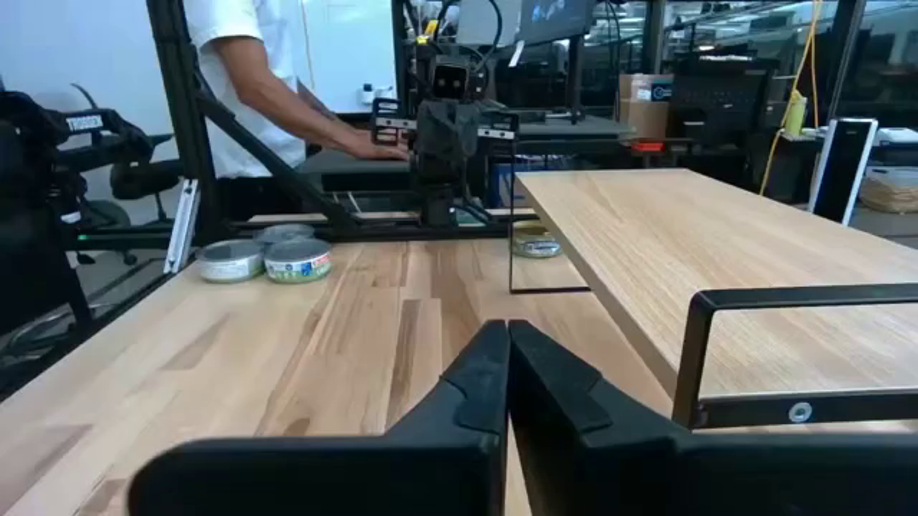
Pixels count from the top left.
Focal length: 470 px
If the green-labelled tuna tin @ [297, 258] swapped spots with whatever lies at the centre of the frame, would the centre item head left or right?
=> left
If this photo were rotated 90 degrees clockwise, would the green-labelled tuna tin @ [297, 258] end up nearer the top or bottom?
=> top
